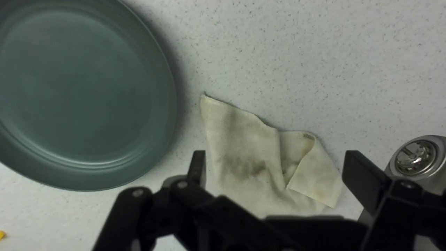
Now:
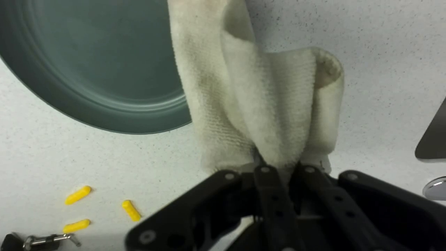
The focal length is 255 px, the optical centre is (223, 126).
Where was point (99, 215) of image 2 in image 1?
out of view
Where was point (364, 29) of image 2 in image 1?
[288, 136]
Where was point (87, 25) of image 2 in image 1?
[40, 82]
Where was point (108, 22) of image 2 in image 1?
[60, 84]
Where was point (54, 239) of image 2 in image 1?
out of view
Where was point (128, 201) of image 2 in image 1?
out of view
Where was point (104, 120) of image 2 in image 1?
[32, 168]
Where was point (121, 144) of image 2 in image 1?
[48, 193]
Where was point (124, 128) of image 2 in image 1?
[50, 180]
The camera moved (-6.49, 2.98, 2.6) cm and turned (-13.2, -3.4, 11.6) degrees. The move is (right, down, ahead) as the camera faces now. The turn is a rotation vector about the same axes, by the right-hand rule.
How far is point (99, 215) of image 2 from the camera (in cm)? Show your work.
Same point in image 1: out of view, so can't triangulate
Estimated depth ≈ 48.8 cm
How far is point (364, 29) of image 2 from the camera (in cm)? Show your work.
Same point in image 1: (288, 136)
Lens distortion: small
With the camera's turn undone = (288, 136) rotated by (13.2, 3.4, -11.6) degrees = (301, 61)
Shift in x = 301 - 364 = -63 px
Pixels from centre = 301 - 223 = 78 px
Depth = (focal length · move right - pixels from centre · move ahead) / shift = (255 · (-6.49) - 78 · 2.6) / (-63) = (-1654.95 - 202.8) / (-63) = -1857.75 / (-63) = 29.5 cm
